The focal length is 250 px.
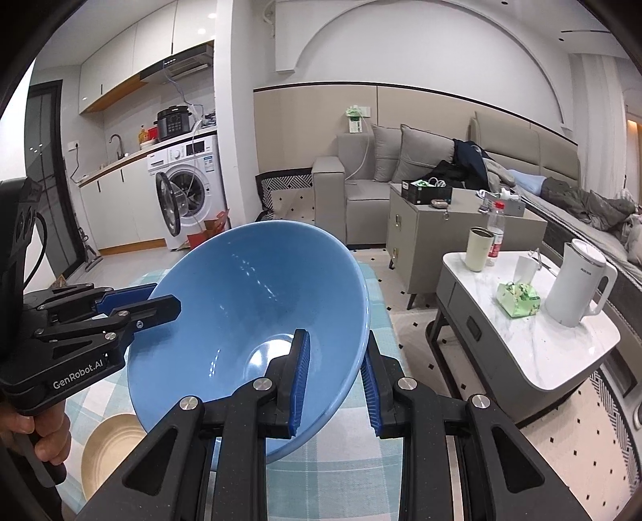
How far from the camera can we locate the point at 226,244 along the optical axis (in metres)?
0.181

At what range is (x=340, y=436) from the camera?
259 mm

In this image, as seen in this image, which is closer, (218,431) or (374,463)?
(218,431)

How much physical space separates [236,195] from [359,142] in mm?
1028

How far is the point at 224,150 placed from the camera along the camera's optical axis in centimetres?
138.1

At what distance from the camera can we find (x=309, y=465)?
8.88 inches

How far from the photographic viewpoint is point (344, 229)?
1.498m

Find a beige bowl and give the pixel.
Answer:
(108,449)

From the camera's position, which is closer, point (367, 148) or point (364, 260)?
point (364, 260)

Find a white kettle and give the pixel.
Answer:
(578,289)

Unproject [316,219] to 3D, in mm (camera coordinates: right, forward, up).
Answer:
(-101, 1460, 354)

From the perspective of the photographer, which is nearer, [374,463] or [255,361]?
[255,361]

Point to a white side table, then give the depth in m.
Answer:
[534,341], 0.445 m

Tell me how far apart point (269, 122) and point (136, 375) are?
7.090 ft

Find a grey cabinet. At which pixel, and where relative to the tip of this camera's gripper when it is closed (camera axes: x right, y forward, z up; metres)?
(441, 233), offset (0.402, 0.711, 0.201)

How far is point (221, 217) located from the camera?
144.4 centimetres

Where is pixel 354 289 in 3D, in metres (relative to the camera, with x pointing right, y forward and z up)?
(0.011, 0.129, -0.007)

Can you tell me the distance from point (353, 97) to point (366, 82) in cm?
18.1

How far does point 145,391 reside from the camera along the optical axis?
0.356 ft

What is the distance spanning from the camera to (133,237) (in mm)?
1741

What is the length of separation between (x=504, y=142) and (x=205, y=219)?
8.813 feet
